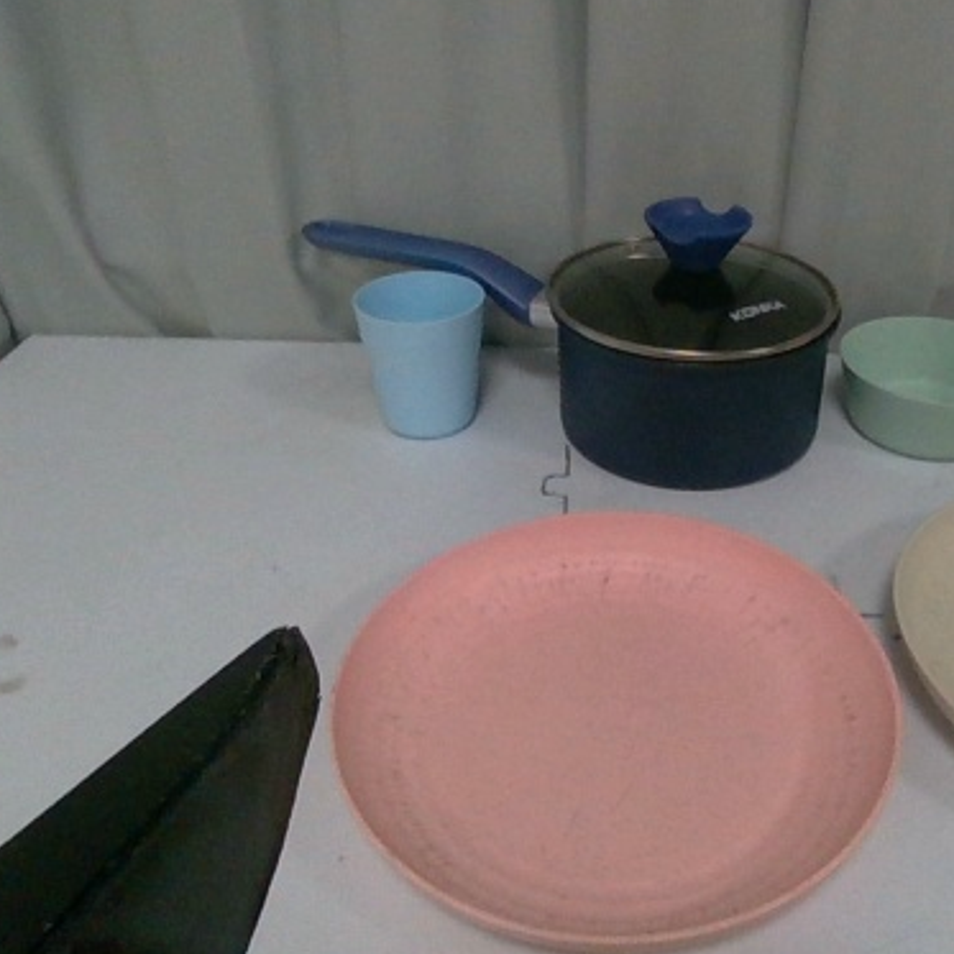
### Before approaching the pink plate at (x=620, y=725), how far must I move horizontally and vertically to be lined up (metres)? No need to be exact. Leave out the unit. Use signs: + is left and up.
[0.01, -0.25]

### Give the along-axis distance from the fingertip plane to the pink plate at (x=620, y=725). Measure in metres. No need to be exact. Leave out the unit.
0.23

